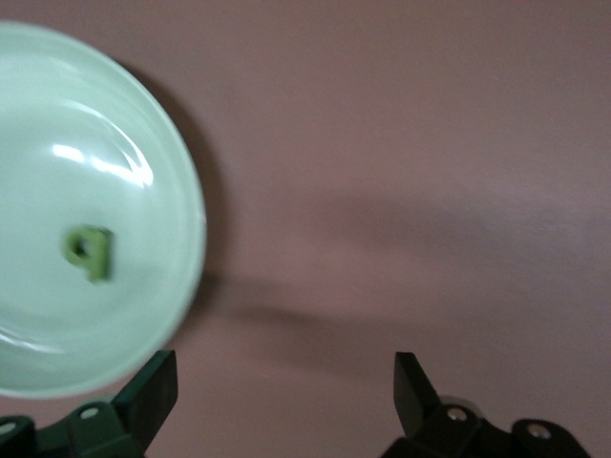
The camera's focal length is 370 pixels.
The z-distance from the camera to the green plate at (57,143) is 21.2 centimetres.
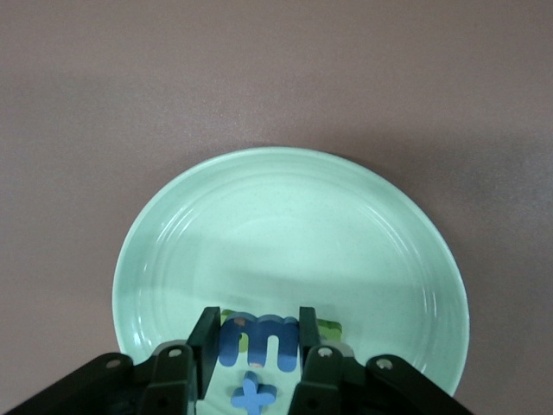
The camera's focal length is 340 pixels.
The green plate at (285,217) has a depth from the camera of 19.7 centimetres.
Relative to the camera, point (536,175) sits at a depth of 17.7 centimetres.
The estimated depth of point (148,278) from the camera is 20.6 centimetres.
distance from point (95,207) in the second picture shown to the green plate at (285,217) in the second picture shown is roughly 12.8 centimetres
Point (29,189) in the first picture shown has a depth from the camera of 21.6 centimetres.
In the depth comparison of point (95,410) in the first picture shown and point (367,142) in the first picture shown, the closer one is point (95,410) in the first picture shown.
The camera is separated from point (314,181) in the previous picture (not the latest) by 21.9 centimetres.
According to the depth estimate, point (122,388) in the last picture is 10.4 centimetres from the camera.
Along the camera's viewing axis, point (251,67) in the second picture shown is 18.9 centimetres out.
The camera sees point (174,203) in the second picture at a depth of 19.0 centimetres.
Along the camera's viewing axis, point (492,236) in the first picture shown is 22.3 centimetres out.
